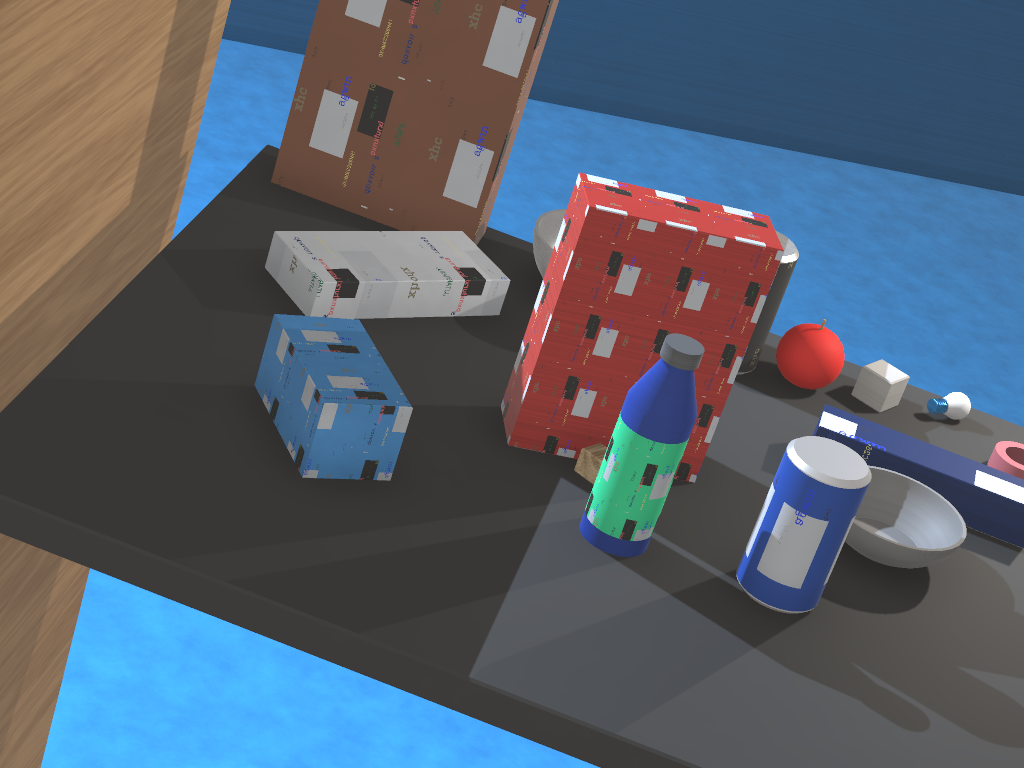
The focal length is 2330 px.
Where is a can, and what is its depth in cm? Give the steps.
Location: (803, 524)
Opposite edges: (767, 607), (838, 442)
Span in pixels = sqrt((838 - 767)^2 + (607 - 442)^2) = 180 px
Real span ≈ 13.4 cm
Distance from the camera = focal length * real span / span in pixels = 2330 * 13.4 / 180 = 173.5 cm
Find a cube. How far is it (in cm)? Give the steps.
Location: (880, 385)
Opposite edges: (860, 373), (900, 397)
Span in pixels = sqrt((900 - 860)^2 + (397 - 373)^2) = 47 px
Real span ≈ 4.3 cm
Distance from the camera = focal length * real span / span in pixels = 2330 * 4.3 / 47 = 213.2 cm
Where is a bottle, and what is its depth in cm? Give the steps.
Location: (644, 452)
Opposite edges: (606, 552), (688, 336)
Span in pixels = sqrt((688 - 606)^2 + (552 - 336)^2) = 231 px
Real span ≈ 17.8 cm
Distance from the camera = focal length * real span / span in pixels = 2330 * 17.8 / 231 = 179.5 cm
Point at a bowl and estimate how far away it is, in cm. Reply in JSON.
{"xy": [905, 523], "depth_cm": 190.9}
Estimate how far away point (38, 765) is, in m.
2.587
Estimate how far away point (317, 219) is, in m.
2.102
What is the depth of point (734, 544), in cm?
181.7
